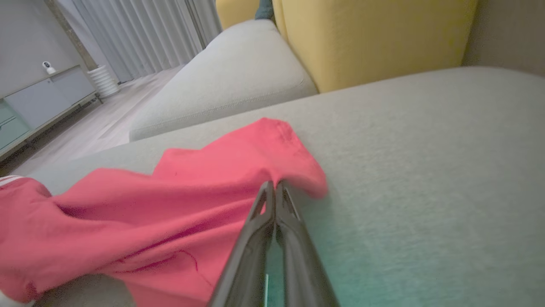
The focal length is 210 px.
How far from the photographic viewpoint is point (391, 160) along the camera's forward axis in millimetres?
193

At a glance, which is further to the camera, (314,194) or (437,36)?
(437,36)

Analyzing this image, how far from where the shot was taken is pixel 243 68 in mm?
659

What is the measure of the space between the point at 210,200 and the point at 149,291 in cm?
7.2

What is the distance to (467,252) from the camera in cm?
12.6

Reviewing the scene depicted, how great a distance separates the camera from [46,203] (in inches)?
7.13

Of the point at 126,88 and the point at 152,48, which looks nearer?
the point at 126,88

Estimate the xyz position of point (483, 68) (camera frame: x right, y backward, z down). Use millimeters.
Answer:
(359, -337, -172)

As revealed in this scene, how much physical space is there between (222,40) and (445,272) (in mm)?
1721

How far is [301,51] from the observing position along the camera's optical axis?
748mm

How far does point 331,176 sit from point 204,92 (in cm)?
52.0

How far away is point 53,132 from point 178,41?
6.918 ft

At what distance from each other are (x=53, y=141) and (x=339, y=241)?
279.2 cm

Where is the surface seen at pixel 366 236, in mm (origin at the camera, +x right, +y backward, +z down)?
(66, -147, 47)

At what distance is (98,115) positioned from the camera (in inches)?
87.72

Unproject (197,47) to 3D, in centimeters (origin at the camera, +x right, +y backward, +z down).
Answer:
(-116.9, -322.6, -191.0)

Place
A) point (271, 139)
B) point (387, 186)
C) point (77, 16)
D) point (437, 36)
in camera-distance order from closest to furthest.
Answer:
1. point (387, 186)
2. point (271, 139)
3. point (437, 36)
4. point (77, 16)

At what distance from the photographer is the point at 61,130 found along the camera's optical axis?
2149mm

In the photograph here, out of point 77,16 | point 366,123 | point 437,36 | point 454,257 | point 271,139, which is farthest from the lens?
point 77,16

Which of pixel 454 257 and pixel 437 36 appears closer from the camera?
pixel 454 257

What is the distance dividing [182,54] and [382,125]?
3905 mm

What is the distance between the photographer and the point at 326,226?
0.159 meters

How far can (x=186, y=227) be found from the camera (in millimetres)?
147
